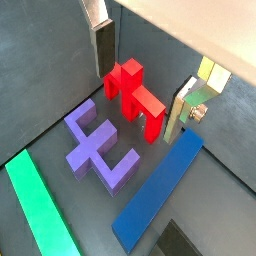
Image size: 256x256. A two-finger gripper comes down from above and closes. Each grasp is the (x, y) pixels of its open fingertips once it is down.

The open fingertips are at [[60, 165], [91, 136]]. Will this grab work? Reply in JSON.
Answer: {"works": true}

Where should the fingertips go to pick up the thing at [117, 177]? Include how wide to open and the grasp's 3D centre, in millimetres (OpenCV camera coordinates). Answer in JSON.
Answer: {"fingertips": [[63, 176], [109, 159]], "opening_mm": 89, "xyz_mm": [-73, 55, 300]}

